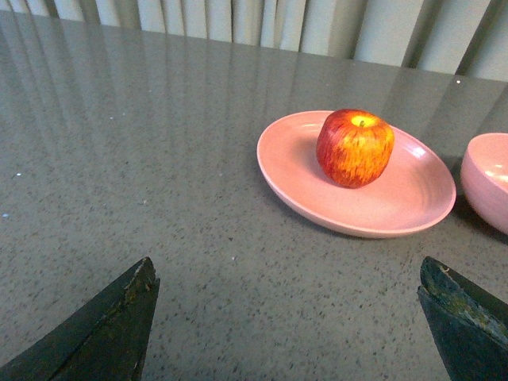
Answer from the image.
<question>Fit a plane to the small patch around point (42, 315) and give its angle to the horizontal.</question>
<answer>0°</answer>
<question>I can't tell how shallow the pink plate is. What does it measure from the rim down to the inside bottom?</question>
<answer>0.024 m</answer>
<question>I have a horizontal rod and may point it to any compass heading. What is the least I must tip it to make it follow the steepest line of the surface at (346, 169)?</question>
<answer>87°</answer>
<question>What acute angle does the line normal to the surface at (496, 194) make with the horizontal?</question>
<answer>13°</answer>
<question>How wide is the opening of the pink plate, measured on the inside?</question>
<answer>0.183 m</answer>
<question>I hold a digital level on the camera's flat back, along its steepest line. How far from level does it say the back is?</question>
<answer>49°</answer>
